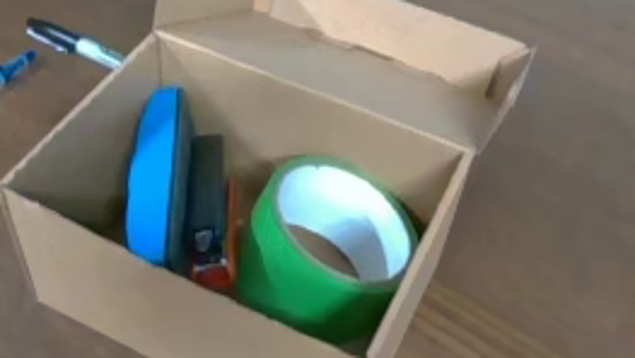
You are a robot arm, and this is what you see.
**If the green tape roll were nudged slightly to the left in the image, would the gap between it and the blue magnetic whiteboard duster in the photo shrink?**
yes

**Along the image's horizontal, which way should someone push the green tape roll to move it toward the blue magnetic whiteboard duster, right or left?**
left

